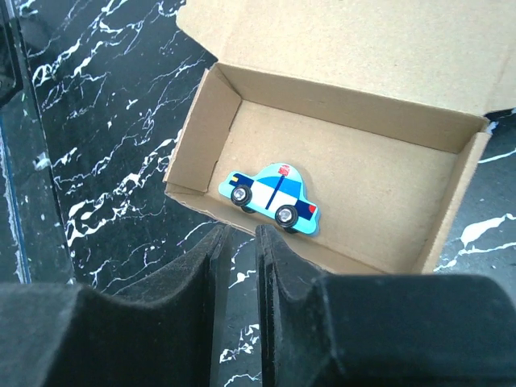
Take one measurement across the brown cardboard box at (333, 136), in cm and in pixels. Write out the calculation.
Physical size ≈ 18.7 cm
Edge pixels: (181, 136), (488, 136)
Apparent size = 488 - 181 = 307 px
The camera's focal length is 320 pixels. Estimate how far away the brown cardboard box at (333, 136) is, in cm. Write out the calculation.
Depth = focal length · physical size / apparent size = 320 · 18.7 / 307 = 19.5 cm
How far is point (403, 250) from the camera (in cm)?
20.8
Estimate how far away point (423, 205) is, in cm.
20.8
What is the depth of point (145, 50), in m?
0.333
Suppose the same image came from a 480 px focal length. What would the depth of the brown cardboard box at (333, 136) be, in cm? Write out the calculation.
Depth = focal length · physical size / apparent size = 480 · 18.7 / 307 = 29.2 cm
